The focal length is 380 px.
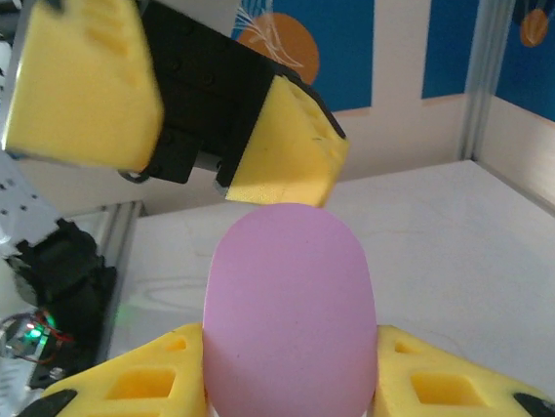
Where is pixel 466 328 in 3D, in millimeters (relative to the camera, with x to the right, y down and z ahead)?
(231, 146, 457)

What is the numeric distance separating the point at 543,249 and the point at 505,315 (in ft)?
0.546

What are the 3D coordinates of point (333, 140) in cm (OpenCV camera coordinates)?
(2.1, -2.5, 14.2)

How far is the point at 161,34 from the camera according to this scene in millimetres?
148

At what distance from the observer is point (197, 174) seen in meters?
0.787

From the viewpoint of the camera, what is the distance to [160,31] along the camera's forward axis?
5.79 inches

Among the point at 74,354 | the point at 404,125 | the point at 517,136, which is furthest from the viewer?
the point at 404,125

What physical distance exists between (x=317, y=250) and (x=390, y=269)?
0.497 m

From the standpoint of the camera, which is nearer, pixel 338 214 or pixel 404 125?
pixel 338 214

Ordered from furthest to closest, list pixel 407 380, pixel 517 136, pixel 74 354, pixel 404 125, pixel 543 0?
pixel 404 125 → pixel 517 136 → pixel 543 0 → pixel 74 354 → pixel 407 380

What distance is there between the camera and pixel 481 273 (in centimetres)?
53.0

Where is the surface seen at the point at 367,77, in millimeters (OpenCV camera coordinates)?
(175, -255, 742)

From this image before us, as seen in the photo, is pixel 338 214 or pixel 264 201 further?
pixel 338 214

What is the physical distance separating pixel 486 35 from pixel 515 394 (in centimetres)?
83.5

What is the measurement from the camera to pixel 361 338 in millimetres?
82

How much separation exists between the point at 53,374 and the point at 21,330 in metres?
0.112

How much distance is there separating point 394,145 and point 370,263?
360mm

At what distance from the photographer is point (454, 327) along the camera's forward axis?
0.460 meters

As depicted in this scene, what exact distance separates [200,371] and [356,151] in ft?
2.595

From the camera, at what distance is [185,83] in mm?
159

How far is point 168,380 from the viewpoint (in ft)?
0.231

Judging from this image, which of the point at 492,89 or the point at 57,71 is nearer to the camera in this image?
the point at 57,71

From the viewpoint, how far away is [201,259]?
2.031 ft
